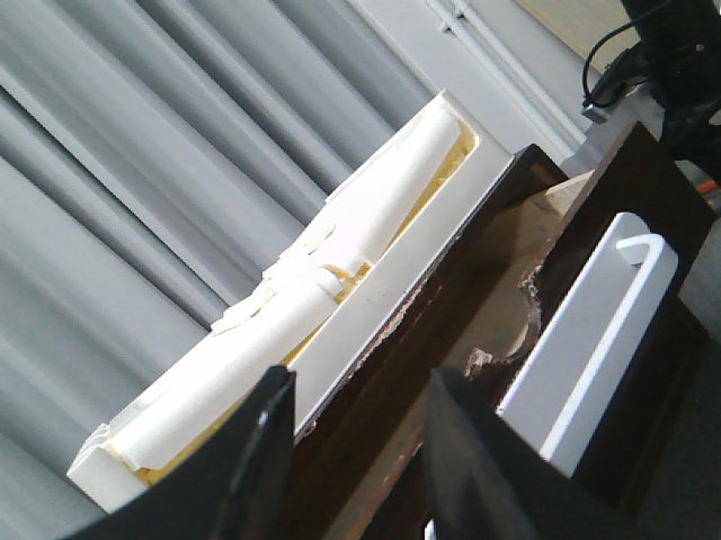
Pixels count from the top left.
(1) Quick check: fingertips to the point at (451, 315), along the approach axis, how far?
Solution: 32 cm
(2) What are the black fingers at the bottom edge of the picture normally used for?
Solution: Gripping and holding objects
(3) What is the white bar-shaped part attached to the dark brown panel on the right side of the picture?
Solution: Handle
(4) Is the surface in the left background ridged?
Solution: Yes, it is ridged
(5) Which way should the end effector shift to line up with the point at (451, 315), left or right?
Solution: Right
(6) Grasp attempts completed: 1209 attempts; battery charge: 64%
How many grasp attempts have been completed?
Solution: 1209 grasp attempts have been completed.
